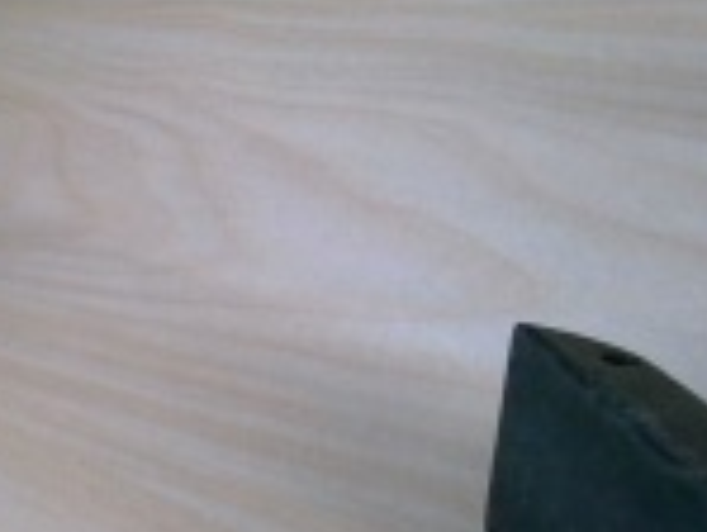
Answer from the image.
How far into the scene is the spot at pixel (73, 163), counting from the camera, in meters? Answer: I'd estimate 0.23m.
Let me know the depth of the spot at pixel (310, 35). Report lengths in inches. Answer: Its depth is about 8in.
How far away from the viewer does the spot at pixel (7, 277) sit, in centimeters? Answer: Roughly 22cm.
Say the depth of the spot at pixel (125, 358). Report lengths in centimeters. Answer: Depth: 19cm.
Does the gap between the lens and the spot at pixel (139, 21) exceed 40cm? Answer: Nope.
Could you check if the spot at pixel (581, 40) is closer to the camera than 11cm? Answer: Nope.
